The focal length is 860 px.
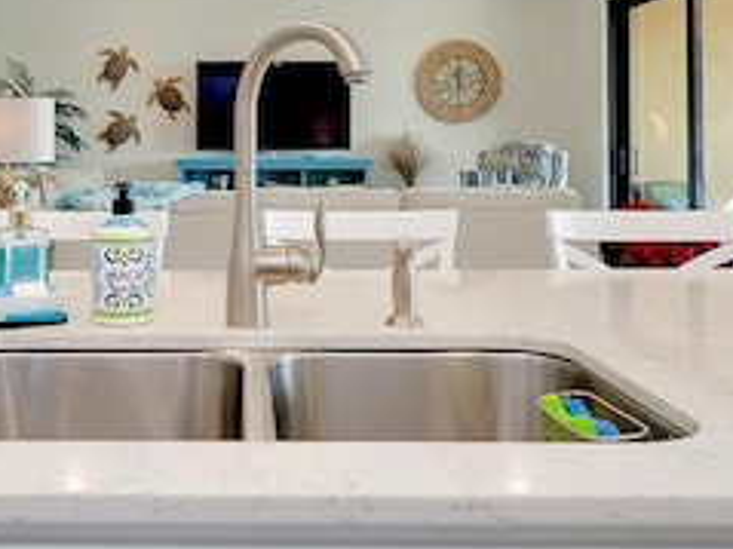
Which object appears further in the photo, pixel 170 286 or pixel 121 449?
pixel 170 286

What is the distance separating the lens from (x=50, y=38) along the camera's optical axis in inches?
271

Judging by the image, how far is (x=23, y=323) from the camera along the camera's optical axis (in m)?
1.13

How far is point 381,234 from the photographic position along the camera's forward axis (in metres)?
1.91

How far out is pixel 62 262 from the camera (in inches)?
136

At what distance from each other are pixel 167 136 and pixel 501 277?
595 centimetres

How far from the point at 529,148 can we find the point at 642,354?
230 inches

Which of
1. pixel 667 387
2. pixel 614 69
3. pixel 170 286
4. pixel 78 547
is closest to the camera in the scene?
pixel 78 547

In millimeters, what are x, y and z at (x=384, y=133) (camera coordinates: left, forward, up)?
(-122, 7490, 1241)

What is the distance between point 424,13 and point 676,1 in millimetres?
2101

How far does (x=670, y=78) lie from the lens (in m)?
6.23

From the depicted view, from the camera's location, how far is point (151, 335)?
1142mm

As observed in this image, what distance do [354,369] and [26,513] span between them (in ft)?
2.01

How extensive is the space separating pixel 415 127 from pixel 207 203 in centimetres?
415

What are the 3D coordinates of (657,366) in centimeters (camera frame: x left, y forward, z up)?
(-32, 107, -9)

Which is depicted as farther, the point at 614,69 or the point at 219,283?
the point at 614,69

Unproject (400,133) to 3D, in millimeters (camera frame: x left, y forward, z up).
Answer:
(-253, 7504, 1242)

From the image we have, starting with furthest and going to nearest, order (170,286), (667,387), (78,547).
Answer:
(170,286)
(667,387)
(78,547)

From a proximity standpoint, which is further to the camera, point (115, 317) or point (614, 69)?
point (614, 69)

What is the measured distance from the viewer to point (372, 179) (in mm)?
7543

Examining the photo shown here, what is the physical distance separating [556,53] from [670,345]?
22.4 feet

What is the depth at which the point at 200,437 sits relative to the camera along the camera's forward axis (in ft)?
3.77

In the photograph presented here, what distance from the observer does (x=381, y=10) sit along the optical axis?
7.33 metres
